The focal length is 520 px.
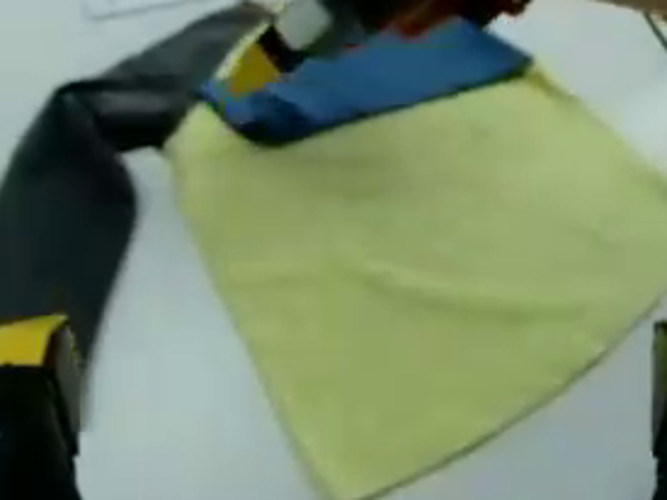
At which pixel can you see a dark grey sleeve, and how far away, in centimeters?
(64, 207), 29.2 centimeters

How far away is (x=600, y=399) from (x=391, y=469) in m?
0.125

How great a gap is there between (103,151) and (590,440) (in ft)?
1.110

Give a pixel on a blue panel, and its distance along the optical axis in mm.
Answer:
[355, 78], 404 mm

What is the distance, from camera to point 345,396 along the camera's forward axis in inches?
10.02

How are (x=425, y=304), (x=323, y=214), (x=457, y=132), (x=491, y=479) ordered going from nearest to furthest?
(x=491, y=479) < (x=425, y=304) < (x=323, y=214) < (x=457, y=132)

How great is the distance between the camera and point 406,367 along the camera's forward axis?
26.7cm

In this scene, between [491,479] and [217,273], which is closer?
[491,479]

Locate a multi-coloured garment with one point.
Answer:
[415, 243]

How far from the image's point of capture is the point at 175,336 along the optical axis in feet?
0.861

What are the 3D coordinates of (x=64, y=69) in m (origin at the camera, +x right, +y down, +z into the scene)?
(-0.232, -0.139, 0.376)

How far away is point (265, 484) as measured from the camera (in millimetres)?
224

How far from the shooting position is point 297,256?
0.988 ft

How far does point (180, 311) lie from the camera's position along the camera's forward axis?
10.67 inches

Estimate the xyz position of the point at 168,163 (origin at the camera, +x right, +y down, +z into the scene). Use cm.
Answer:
(-11.1, -5.4, 33.1)

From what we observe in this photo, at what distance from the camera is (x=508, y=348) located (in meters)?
0.278

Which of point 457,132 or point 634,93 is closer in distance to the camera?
point 457,132

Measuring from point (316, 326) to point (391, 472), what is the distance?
88 mm

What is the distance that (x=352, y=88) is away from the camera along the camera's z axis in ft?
1.300

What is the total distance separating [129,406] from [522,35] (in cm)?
51.0
